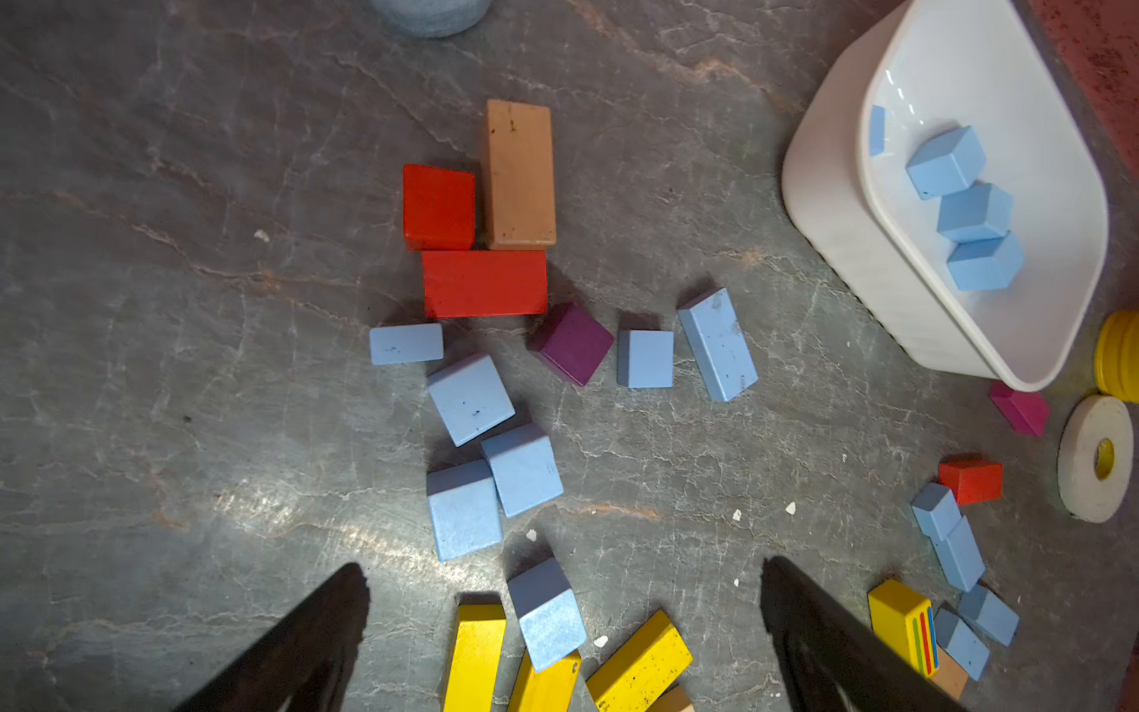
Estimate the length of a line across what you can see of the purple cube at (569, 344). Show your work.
True size: about 3.0 cm
Edges: (552, 364), (593, 317)
Size in pixels = sqrt((593 - 552)^2 + (364 - 317)^2) = 62 px
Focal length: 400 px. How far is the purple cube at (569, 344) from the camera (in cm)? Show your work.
Depth = focal length * true size / size in pixels = 400 * 3.0 / 62 = 19.4 cm
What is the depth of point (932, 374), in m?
0.332
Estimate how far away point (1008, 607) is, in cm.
35.8
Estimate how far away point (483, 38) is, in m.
0.202
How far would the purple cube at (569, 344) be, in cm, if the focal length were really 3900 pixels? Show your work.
Depth = focal length * true size / size in pixels = 3900 * 3.0 / 62 = 188.7 cm
